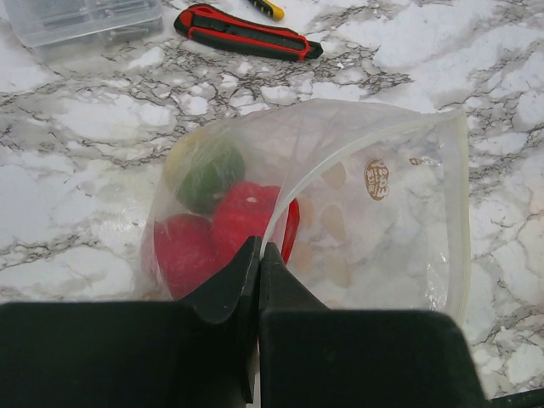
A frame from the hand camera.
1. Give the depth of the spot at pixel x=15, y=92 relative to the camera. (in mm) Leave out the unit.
331
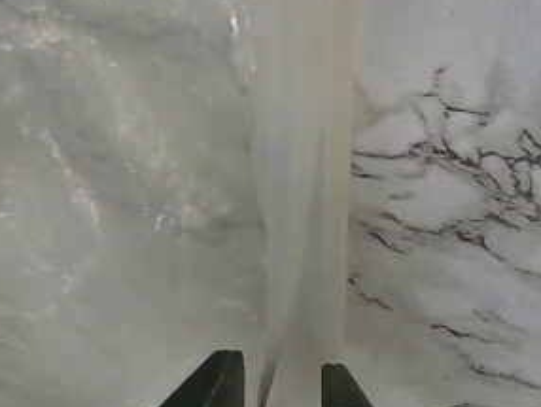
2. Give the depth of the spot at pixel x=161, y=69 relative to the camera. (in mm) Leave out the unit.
151
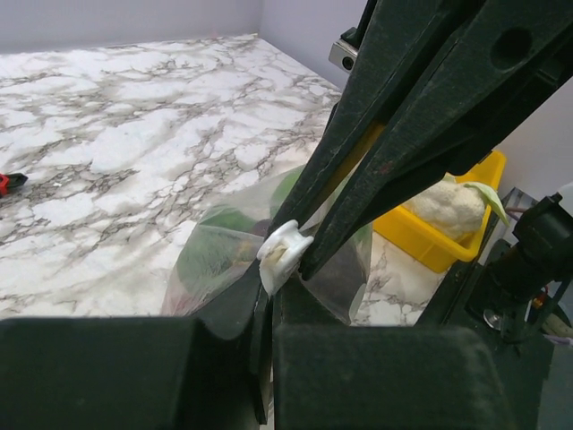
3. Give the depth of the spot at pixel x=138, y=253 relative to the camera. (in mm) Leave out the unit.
368
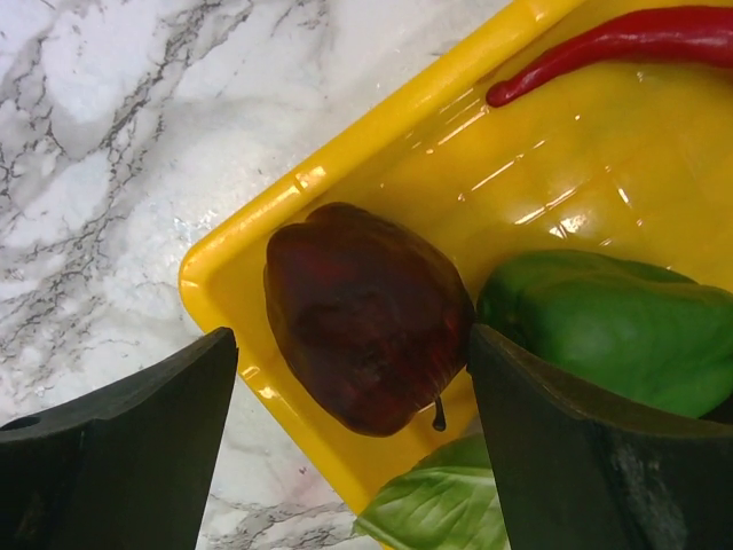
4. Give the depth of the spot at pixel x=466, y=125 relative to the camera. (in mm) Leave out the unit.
188
